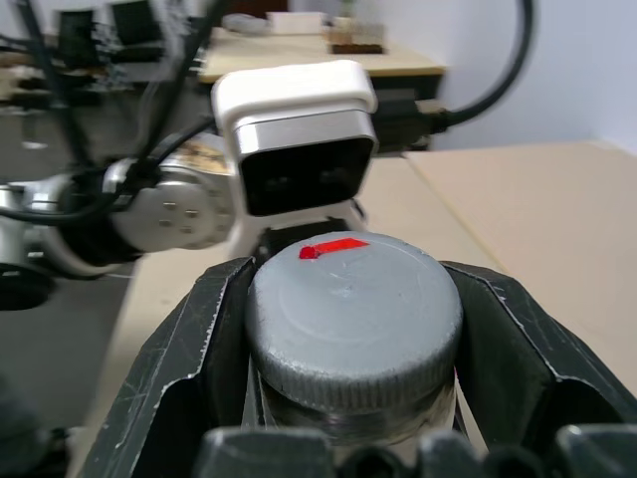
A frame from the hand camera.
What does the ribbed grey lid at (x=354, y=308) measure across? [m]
0.042
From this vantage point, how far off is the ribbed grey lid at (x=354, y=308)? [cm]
8.2
